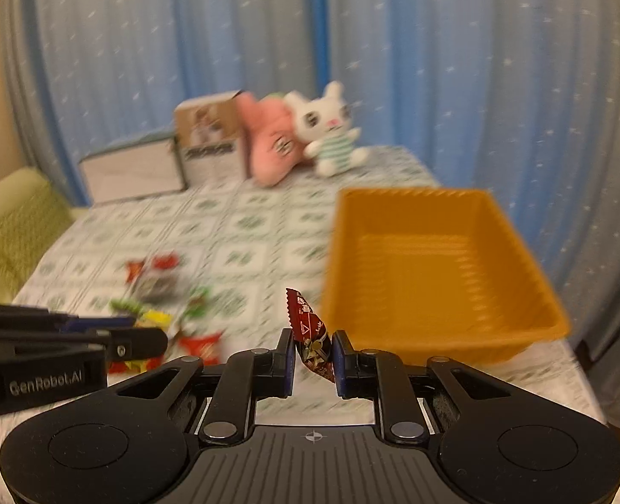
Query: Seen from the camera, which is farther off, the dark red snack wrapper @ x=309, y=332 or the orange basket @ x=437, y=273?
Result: The orange basket
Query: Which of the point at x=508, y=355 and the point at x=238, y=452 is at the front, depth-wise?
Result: The point at x=238, y=452
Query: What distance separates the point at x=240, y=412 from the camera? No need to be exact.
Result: Roughly 6cm
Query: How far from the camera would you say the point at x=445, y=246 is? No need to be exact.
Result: Roughly 41cm
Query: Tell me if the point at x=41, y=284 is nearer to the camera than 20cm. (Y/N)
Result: N
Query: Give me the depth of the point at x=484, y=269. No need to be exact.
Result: Roughly 36cm
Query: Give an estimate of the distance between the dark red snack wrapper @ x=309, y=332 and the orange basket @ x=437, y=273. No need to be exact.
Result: Roughly 28cm
